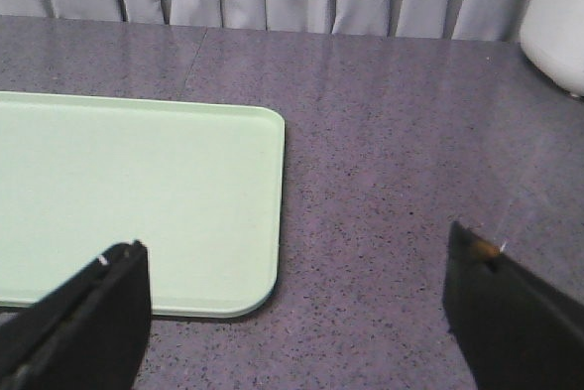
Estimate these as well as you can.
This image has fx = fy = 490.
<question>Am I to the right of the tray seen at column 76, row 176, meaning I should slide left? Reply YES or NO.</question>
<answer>YES.</answer>
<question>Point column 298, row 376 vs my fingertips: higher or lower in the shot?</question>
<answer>Lower.</answer>
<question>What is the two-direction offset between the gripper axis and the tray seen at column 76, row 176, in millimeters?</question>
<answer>189 to the left, 111 down</answer>
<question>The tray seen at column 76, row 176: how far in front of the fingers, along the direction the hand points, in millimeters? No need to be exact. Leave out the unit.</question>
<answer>296</answer>
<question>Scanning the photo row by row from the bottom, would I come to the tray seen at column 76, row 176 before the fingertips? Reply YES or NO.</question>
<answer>NO.</answer>
